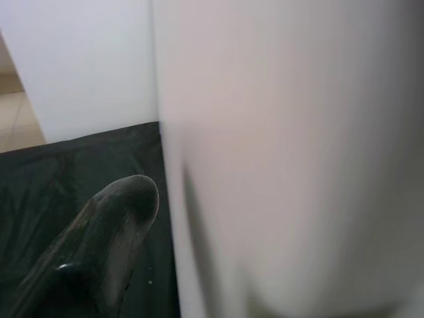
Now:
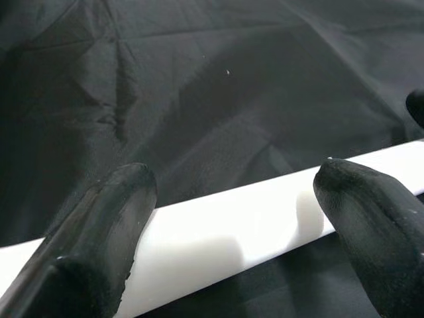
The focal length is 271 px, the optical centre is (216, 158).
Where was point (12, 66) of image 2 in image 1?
out of view
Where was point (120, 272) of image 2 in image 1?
on the gripper
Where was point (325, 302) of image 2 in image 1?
out of view
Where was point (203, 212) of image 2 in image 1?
out of view
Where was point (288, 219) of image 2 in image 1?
out of view
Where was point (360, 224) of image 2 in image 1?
on the gripper
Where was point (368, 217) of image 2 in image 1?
on the gripper
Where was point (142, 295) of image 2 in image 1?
out of view
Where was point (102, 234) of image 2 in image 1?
on the gripper
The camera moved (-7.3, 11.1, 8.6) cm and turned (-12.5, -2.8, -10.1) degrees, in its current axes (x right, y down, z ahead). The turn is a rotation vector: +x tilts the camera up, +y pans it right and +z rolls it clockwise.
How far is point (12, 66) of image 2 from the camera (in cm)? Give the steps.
Same point in image 1: out of view, so can't triangulate
Depth: about 20.0 cm
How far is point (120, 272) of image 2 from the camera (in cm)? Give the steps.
Same point in image 1: it moves with the camera, so can't triangulate
Depth: about 7.0 cm
